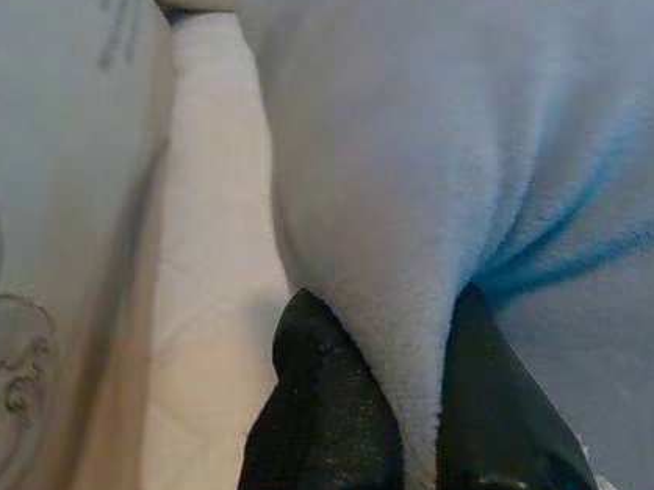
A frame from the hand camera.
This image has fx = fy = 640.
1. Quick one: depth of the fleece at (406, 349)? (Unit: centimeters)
~6.6 cm.
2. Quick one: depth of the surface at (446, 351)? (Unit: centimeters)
~6.7 cm.
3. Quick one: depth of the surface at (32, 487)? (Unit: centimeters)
~27.0 cm.
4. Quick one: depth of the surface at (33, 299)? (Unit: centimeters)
~29.4 cm.
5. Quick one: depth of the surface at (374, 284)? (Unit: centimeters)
~7.1 cm.
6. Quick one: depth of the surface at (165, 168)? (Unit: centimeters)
~65.4 cm.
